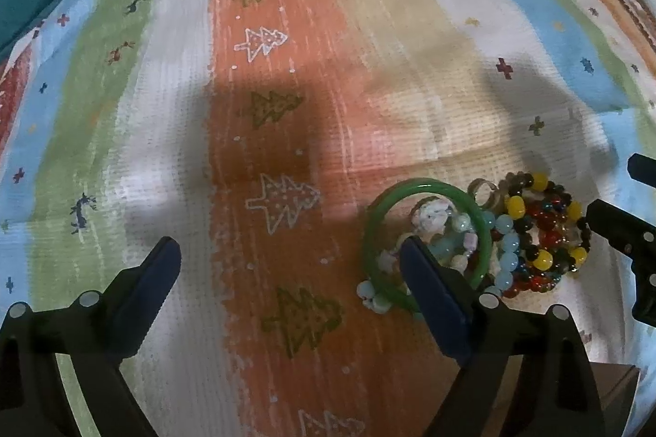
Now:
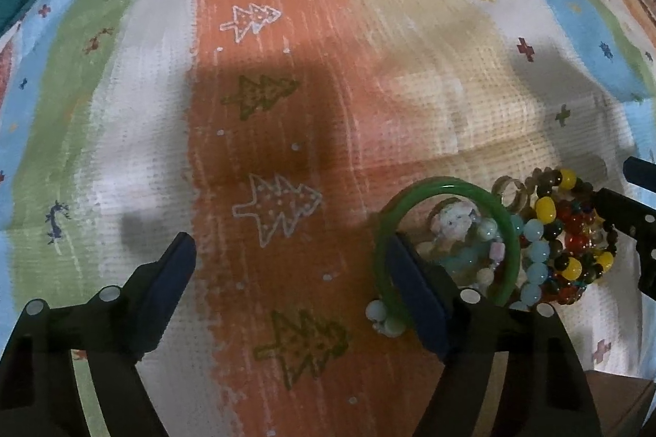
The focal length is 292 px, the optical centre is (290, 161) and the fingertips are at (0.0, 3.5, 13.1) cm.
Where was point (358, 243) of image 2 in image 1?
[349, 232]
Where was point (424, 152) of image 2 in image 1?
[407, 158]
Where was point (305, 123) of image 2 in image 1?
[307, 133]
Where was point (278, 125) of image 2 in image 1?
[284, 133]
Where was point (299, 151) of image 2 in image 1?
[301, 156]
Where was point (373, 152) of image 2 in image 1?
[363, 157]
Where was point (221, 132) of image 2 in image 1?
[237, 138]
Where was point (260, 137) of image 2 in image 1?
[269, 143]
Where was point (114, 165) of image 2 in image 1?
[141, 164]
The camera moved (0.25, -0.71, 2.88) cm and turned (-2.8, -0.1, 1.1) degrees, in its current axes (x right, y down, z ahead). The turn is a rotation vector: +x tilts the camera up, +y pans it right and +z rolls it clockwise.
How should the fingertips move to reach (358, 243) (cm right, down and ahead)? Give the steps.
In image 1: (349, 232)
Lens distortion: small
With the camera's turn undone = (349, 232) rotated by (2.8, 0.1, -1.1) degrees = (350, 216)
Disparity in y = 216 - 243 = -27 px
Pixels from centre = 216 - 161 = 55 px
Depth = (focal length · move down - pixels from centre · move ahead) / disparity = (292 · (-0.71) - 55 · 2.88) / (-27) = (-207.32 - 158.4) / (-27) = -365.72 / (-27) = 13.5 cm
Right of the camera ≈ 3.3 cm
Down from the camera ≈ 4.0 cm
From the fingertips = (right, down, depth) - fingertips = (3.3, 4.0, 13.5) - (0.0, 3.5, 13.1) = (3.3, 0.5, 0.4) cm
Would closing now pinch that exact spot? maybe
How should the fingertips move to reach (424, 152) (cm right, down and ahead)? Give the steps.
In image 1: (407, 158)
Lens distortion: too large to triangulate
Depth ≈ 13.6 cm
Right of the camera ≈ 6.7 cm
Down from the camera ≈ -0.5 cm
From the fingertips = (right, down, depth) - fingertips = (6.7, -0.5, 13.6) - (0.0, 3.5, 13.1) = (6.7, -4.0, 0.5) cm
Would closing now pinch that exact spot? no
